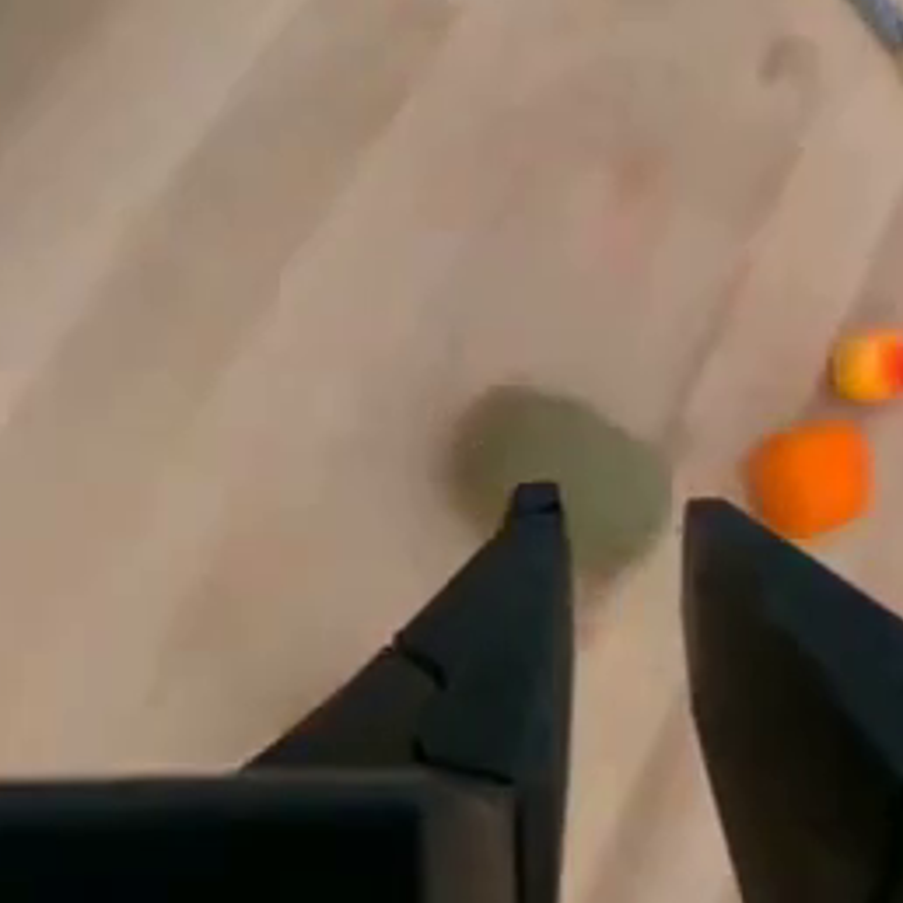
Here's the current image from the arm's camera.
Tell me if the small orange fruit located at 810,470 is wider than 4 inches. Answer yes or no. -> no
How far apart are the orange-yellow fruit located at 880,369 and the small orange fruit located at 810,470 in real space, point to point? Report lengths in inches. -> About 2.0 inches.
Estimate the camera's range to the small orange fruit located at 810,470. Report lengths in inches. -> Roughly 15.4 inches from the viewpoint.
